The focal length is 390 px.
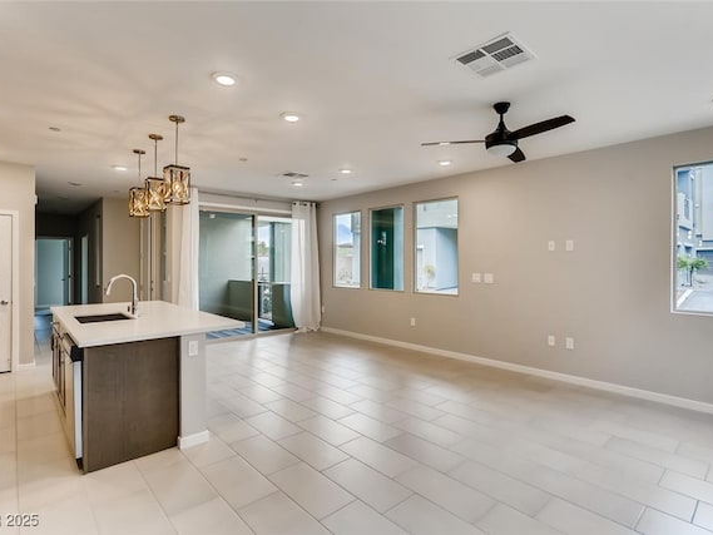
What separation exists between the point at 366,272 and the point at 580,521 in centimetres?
522

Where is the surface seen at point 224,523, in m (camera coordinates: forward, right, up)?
(2.11, -0.70, -1.37)

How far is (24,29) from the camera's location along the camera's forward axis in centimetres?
215

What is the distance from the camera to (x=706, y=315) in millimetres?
3545

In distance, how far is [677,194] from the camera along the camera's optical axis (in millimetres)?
3753

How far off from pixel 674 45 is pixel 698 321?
2.64 meters

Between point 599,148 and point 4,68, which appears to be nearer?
point 4,68

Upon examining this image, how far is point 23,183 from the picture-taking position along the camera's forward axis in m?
5.05

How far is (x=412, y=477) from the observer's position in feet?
8.23

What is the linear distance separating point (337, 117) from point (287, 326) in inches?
208

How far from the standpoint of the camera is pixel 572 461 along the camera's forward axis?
2678 mm

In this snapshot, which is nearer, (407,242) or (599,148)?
(599,148)

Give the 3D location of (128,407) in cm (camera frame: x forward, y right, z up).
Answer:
(285, -163, -100)

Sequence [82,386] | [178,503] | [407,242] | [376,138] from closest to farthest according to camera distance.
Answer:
[178,503], [82,386], [376,138], [407,242]

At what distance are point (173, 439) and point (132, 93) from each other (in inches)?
102

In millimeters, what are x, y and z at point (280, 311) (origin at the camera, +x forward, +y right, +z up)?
(7900, -1527, -882)

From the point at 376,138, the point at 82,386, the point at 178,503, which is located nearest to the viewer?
the point at 178,503

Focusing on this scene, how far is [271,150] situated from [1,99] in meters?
2.20

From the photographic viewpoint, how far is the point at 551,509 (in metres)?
2.16

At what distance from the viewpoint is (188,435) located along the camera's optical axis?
3.03 m

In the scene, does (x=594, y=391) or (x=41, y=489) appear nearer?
(x=41, y=489)

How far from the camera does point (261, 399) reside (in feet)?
13.1

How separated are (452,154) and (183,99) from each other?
2863 mm
